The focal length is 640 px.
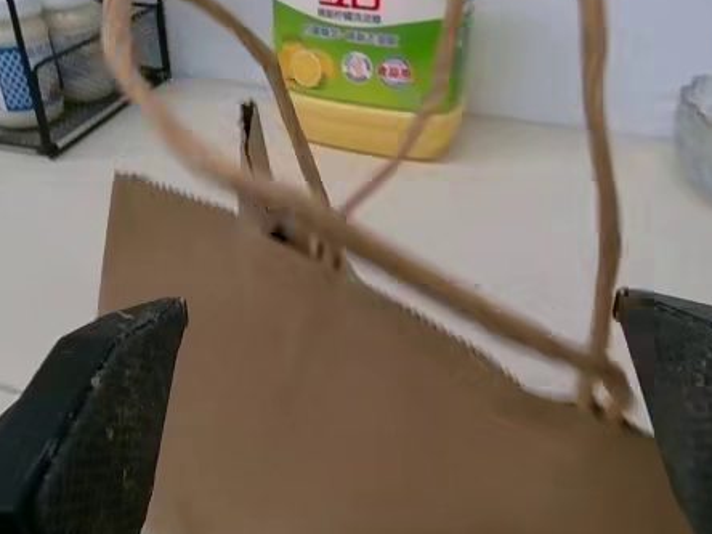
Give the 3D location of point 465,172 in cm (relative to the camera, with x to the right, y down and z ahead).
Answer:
(8.2, -7.1, 47.6)

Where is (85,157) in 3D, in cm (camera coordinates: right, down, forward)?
(-20.4, -8.2, 46.7)

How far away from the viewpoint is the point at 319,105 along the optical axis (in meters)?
0.476

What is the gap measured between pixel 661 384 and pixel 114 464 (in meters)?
0.075

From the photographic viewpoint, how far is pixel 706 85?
1.602ft

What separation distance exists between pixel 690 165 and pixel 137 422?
0.471 metres

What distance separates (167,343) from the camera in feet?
0.306

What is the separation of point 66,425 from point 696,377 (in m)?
0.076

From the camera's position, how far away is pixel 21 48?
0.410 m

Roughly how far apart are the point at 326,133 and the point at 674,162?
277 millimetres

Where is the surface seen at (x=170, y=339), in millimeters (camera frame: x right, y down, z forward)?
(-28, 11, 95)

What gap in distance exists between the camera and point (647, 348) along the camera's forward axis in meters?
0.097

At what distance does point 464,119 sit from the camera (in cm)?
55.2

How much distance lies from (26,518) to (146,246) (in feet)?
0.454

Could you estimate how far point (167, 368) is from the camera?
0.305 ft

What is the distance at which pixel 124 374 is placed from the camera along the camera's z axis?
0.251 feet

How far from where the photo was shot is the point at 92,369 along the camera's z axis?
0.233 ft
